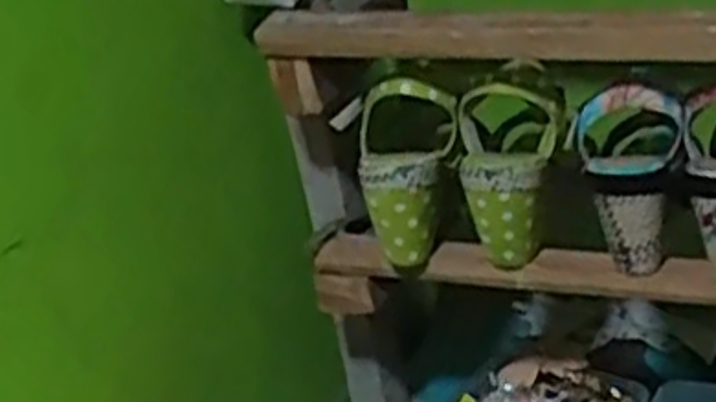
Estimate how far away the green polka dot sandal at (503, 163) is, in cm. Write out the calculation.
Edge pixels: (521, 87), (493, 264)
Real size parallel to the image plane ≈ 13.7 cm
Size in pixels = √((521 − 493)² + (264 − 87)²) = 179 px
Focal length ≈ 1140 px
Depth = focal length × real size ÷ size in pixels = 1140 × 13.7 ÷ 179 = 87.3 cm
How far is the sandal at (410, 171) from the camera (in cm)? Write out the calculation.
Edge pixels: (417, 78), (391, 265)
Real size parallel to the image plane ≈ 14.5 cm
Size in pixels = √((417 − 391)² + (265 − 78)²) = 189 px
Depth = focal length × real size ÷ size in pixels = 1140 × 14.5 ÷ 189 = 87.5 cm
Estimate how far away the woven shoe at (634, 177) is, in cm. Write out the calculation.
Edge pixels: (650, 83), (621, 272)
Real size parallel to the image plane ≈ 13.9 cm
Size in pixels = √((650 − 621)² + (272 − 83)²) = 191 px
Depth = focal length × real size ÷ size in pixels = 1140 × 13.9 ÷ 191 = 83.0 cm
